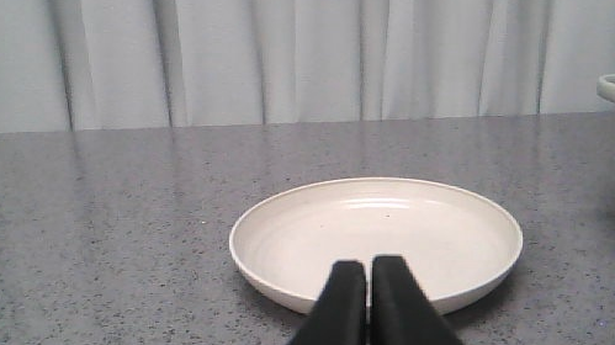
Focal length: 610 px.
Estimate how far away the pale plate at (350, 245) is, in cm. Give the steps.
True span ≈ 19.0 cm
Opposite edges: (229, 245), (521, 245)
Span in the image = 521 - 229 = 292 px
Depth = focal length × true span / span in the image = 610 × 19.0 / 292 = 39.7 cm
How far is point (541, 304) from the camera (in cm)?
37.8
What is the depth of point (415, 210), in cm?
49.0
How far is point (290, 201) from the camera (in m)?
0.48
